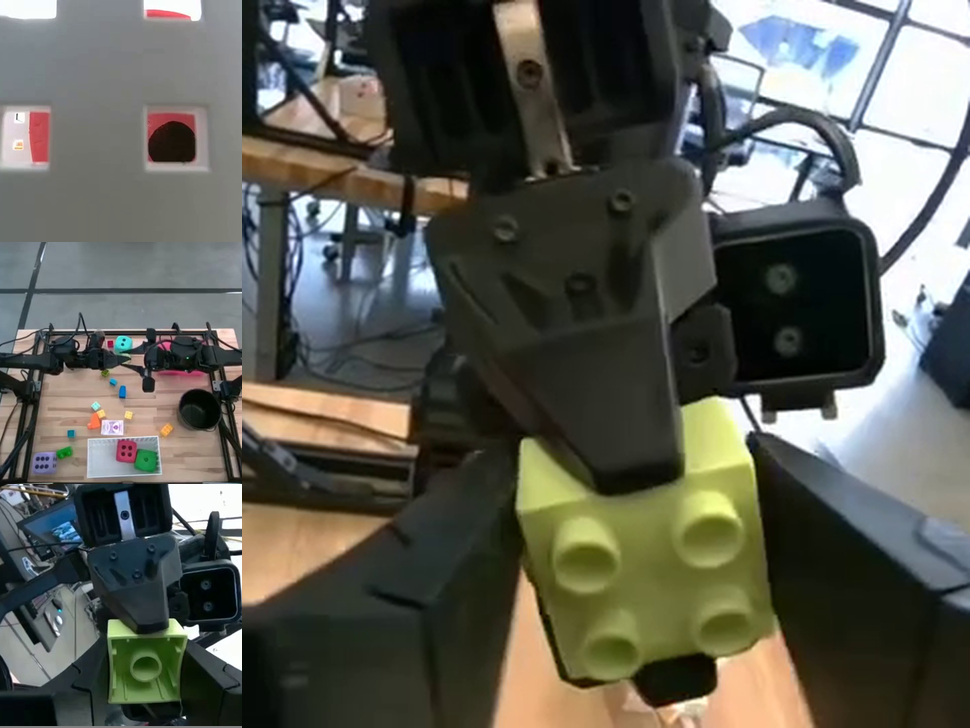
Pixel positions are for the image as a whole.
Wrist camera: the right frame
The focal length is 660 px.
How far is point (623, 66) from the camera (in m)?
0.142
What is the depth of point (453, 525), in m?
0.074
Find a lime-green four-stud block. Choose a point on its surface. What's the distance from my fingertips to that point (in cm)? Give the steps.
Where the fingertips would meet: pixel (648, 473), depth ≈ 10.9 cm
Lime-green four-stud block: pixel (645, 557), depth ≈ 8.8 cm
Forward = object depth - fingertip depth = 8.8 - 10.9 = -2.1 cm
Right of the fingertips ≈ -0.2 cm
Down from the fingertips ≈ 0.8 cm
Straight-line distance = √(forward² + right² + down²) = √((-2.1)² + (-0.2)² + 0.8²) = 2.3 cm
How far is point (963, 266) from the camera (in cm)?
402.9
